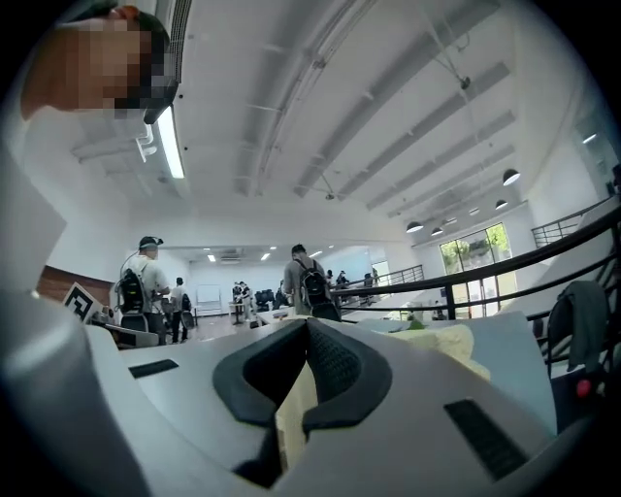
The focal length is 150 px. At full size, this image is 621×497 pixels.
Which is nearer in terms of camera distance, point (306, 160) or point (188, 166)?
point (188, 166)

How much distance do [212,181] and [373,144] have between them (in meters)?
3.668

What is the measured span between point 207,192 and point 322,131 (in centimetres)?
284.7

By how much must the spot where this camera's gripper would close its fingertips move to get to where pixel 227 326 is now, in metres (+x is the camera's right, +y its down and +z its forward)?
(-2.664, 2.659, 4.100)

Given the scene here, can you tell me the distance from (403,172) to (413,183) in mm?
557

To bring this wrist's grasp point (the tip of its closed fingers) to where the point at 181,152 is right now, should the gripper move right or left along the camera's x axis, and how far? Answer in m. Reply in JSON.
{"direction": "left", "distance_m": 2.058}

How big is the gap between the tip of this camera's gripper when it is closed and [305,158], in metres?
3.420

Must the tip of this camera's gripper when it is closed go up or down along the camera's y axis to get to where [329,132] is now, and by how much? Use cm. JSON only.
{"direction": "up", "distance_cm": 219.4}

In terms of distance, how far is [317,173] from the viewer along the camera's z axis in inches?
128.96

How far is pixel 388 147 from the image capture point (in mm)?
2901

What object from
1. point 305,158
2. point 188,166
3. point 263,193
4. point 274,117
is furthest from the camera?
point 263,193

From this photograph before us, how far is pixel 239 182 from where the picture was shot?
303.2cm

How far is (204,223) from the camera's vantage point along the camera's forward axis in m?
2.803

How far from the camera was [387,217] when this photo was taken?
6.044m

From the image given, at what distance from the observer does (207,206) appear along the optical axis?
9.510ft

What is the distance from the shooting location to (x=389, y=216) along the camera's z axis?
6073mm

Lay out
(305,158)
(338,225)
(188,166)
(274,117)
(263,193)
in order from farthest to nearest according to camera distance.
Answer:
(338,225), (263,193), (305,158), (188,166), (274,117)

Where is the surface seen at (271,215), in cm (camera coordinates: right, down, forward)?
(-91.2, -74.1, 359.5)

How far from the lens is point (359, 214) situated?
519.7 centimetres

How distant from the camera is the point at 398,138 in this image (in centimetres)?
263.2

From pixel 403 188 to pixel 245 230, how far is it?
195.74 inches

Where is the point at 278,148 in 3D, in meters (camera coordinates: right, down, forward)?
(-0.495, -1.688, 2.257)

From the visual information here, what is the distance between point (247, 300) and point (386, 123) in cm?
676.3

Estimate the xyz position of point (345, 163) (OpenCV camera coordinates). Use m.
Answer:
(0.964, -2.062, 3.368)

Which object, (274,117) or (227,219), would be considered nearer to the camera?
(274,117)

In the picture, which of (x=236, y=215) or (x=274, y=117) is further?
(x=236, y=215)

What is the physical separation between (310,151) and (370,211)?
3719 mm
